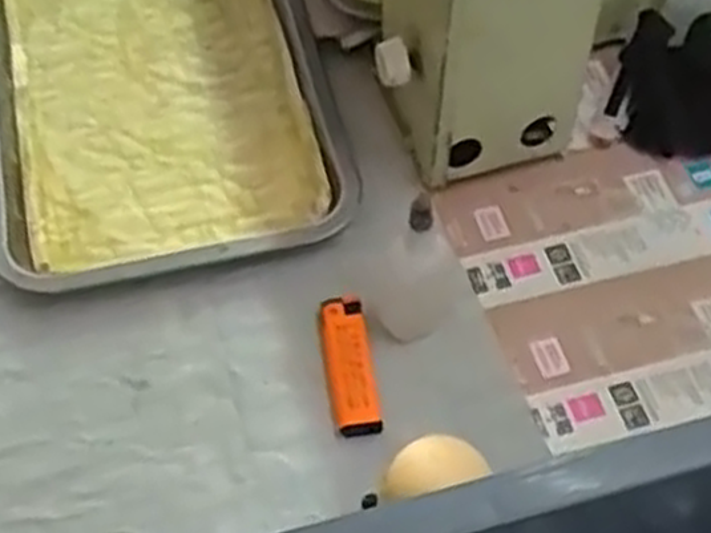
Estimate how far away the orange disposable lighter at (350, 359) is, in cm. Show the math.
Opposite edges: (337, 298), (361, 436)
Physical size ≈ 7.5 cm
Size in pixels = √((361 − 337)² + (436 − 298)²) = 140 px
Focal length ≈ 1040 px
Depth = focal length × physical size / size in pixels = 1040 × 7.5 / 140 = 55.7 cm
